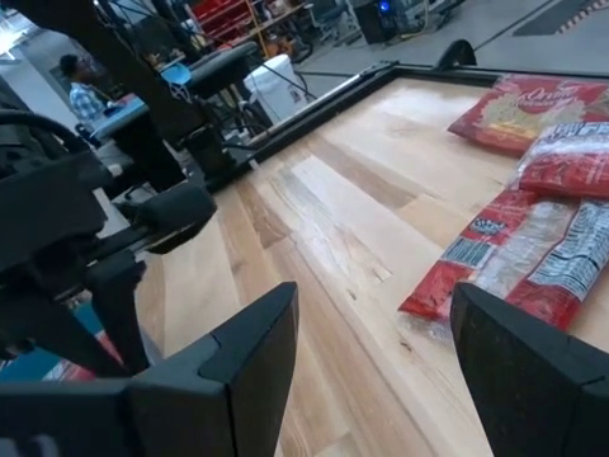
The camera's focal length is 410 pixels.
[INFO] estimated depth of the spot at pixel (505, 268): 253 mm.
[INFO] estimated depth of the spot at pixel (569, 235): 249 mm.
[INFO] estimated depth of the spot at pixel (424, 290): 275 mm.
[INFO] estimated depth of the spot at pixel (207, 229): 584 mm.
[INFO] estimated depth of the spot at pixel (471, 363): 91 mm.
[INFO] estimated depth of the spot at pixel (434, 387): 226 mm.
